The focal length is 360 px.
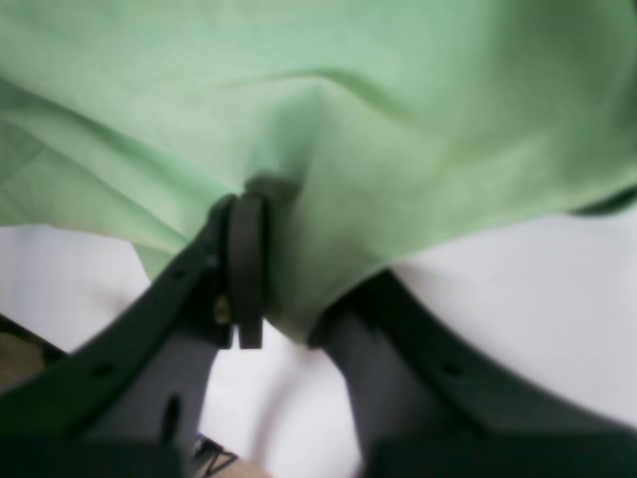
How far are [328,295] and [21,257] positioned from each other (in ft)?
0.822

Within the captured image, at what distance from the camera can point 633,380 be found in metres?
0.107

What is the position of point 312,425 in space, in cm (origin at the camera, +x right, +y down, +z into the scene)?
(-0.3, 7.7, 15.0)

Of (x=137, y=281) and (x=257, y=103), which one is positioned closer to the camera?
(x=257, y=103)

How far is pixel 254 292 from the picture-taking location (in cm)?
8.7

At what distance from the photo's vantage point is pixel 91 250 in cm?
19.4

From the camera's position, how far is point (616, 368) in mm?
108

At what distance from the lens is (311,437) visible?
151 mm

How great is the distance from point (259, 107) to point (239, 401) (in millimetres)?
128

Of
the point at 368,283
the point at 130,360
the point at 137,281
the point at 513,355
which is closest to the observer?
the point at 130,360

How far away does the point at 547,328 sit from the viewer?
0.114 m

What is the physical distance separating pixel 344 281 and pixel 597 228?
72 mm

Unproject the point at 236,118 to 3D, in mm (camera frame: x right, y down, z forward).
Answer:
(-29, -42, 126)

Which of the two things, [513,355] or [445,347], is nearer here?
[445,347]

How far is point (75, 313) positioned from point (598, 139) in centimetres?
25.4

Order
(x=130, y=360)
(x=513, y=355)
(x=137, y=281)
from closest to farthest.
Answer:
(x=130, y=360) → (x=513, y=355) → (x=137, y=281)

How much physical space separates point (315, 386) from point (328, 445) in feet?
0.080

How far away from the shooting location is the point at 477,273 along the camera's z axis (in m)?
0.119

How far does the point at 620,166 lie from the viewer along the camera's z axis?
3.95 inches

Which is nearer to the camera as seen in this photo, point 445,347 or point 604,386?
point 445,347

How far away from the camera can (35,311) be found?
0.747ft

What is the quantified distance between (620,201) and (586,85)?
31 mm

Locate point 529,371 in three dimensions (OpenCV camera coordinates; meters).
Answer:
(0.063, 0.040, 0.117)
